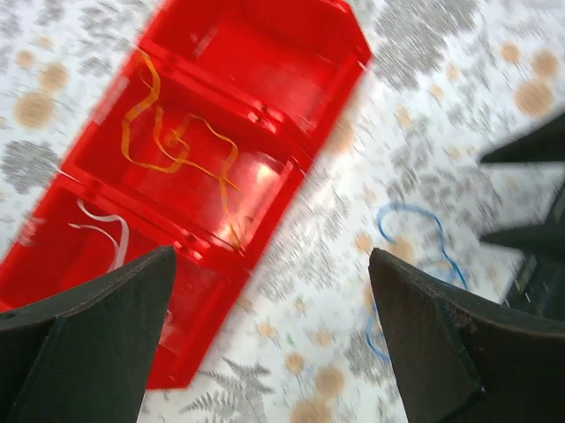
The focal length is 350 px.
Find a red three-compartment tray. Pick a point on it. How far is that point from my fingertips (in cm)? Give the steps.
Where the fingertips would meet: at (272, 256), depth: about 14.9 cm
Red three-compartment tray: at (263, 72), depth: about 36.3 cm
Forward = object depth - fingertip depth = 36.3 - 14.9 = 21.4 cm
Right of the fingertips: about -1.1 cm
Down from the fingertips: about -16.8 cm
Distance = sqrt(forward^2 + right^2 + down^2) = sqrt(21.4^2 + (-1.1)^2 + (-16.8)^2) = 27.2 cm
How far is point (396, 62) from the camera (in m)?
0.367
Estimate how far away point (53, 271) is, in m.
0.315
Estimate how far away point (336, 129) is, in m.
0.361
